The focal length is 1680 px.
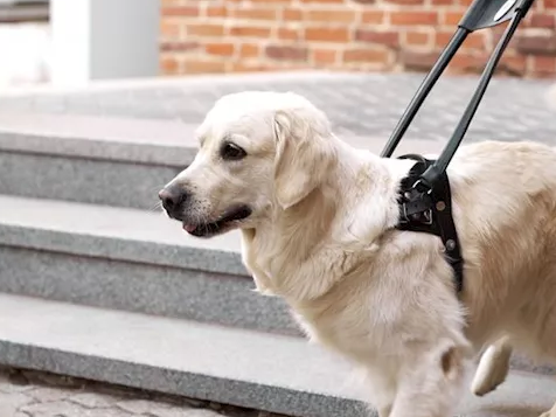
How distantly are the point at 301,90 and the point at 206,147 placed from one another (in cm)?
457

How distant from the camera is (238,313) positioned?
502 centimetres

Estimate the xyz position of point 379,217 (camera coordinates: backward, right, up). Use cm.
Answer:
(-355, 21, -2)

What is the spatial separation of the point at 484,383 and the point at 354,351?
73cm

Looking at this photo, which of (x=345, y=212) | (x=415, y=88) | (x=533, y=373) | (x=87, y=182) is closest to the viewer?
(x=345, y=212)

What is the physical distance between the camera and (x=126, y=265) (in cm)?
529

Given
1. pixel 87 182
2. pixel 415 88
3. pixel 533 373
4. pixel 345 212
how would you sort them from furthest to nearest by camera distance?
1. pixel 415 88
2. pixel 87 182
3. pixel 533 373
4. pixel 345 212

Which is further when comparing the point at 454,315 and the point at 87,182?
the point at 87,182

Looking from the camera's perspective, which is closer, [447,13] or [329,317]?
[329,317]

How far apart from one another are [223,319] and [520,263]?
154 centimetres

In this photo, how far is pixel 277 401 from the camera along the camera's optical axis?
4.39m

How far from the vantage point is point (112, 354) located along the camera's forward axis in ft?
15.6

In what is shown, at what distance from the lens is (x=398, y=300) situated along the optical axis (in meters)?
3.54

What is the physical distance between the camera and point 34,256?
218 inches

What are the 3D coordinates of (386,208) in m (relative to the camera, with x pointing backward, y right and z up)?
(-3.56, 0.23, 0.00)

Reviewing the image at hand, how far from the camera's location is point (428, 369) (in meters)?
3.54

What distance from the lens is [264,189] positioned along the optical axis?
11.3ft

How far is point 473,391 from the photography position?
14.1ft

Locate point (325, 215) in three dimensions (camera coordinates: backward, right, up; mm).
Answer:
(-3548, 100, -15)

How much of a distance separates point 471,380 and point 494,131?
2047mm

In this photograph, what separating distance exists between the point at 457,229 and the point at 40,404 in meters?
1.59

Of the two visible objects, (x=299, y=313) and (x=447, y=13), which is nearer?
(x=299, y=313)

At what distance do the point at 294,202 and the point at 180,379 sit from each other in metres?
1.24
